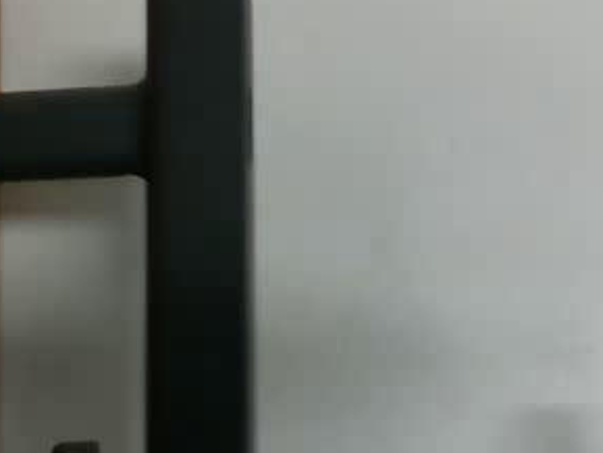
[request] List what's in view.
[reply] Dark joined bars, pale grey surface, small dark shape
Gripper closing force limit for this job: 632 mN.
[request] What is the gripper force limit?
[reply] 632 mN
[request] Find the distance between the spot at pixel column 344, row 198 and the camera. (in centimeters) Answer in a sentence.
[reply] The spot at pixel column 344, row 198 appears at a camera distance of 23.4 cm.
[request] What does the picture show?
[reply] A blurry close-up shows a thick dark vertical bar with a shorter bar joining it from the left, against a pale grey surface.
[request] What distance is the spot at pixel column 281, row 400 from the camera at in centimeters? Answer in a sentence.
[reply] The distance from the camera to the spot at pixel column 281, row 400 is 22.7 cm.
[request] Has the point at column 200, row 281 got more than 40 cm of space between it and the camera? (yes/no)
[reply] No.
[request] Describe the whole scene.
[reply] A dark upright bar runs from the top to the bottom of the view, left of centre, and a horizontal bar meets it from the left edge. Behind them is a plain, pale grey surface with soft shadows. A small dark shape peeks in at the bottom left.
